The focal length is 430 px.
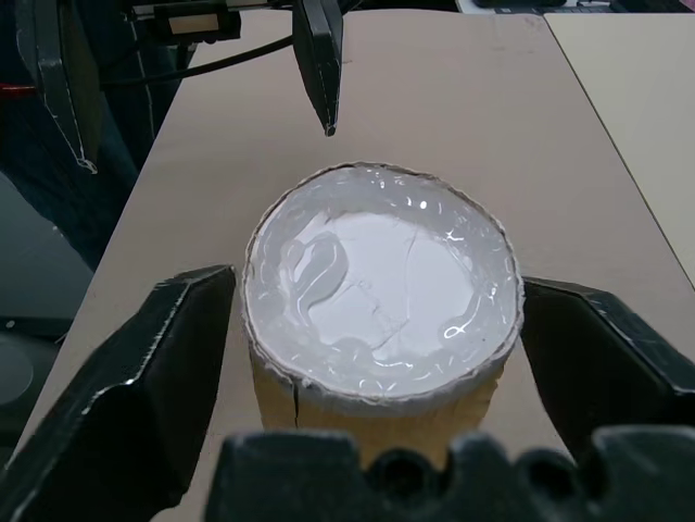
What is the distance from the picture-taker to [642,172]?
337 mm

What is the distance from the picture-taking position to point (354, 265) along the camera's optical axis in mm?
82

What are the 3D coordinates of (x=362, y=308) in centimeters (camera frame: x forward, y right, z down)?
(7.7, 0.4, 0.9)

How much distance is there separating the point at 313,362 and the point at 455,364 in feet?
0.079

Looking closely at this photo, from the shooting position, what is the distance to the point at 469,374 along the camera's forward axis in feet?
0.238

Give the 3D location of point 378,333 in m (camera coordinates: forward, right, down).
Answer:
(0.075, 0.006, 0.013)

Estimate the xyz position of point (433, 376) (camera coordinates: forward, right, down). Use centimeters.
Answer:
(7.3, 1.6, 2.0)

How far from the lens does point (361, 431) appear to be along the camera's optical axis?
7.5 cm

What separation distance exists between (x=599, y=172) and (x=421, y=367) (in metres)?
0.339

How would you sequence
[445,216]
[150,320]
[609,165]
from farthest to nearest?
1. [609,165]
2. [445,216]
3. [150,320]

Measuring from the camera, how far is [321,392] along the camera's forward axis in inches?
2.81

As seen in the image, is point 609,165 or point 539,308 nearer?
point 539,308

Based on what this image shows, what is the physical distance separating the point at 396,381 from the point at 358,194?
0.041m

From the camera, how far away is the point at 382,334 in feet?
0.247

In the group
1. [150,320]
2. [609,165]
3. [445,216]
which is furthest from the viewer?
[609,165]

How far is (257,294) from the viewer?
77 millimetres

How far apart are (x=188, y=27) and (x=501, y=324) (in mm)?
174

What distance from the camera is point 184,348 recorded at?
0.071 m

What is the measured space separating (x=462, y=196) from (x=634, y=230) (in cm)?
27.1

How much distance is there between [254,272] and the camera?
8.3cm

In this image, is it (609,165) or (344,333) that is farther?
(609,165)

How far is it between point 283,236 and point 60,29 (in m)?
0.106
